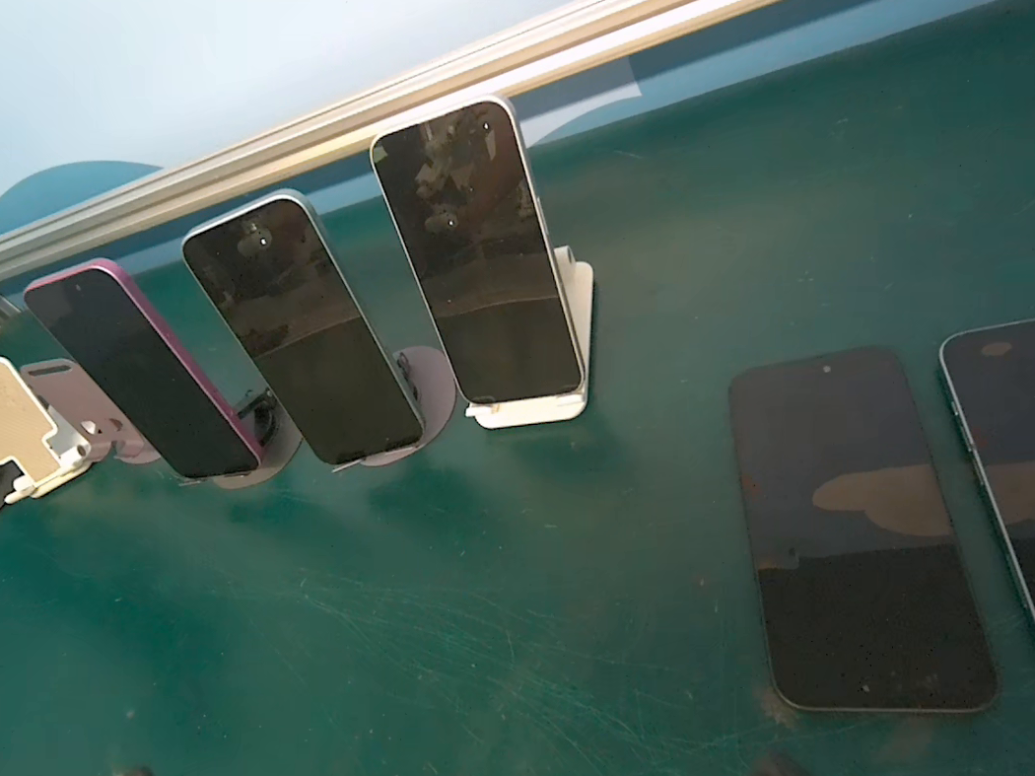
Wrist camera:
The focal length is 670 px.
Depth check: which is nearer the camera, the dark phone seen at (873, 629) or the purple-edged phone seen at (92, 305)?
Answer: dark phone
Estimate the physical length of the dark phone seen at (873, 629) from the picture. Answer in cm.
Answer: 14.6
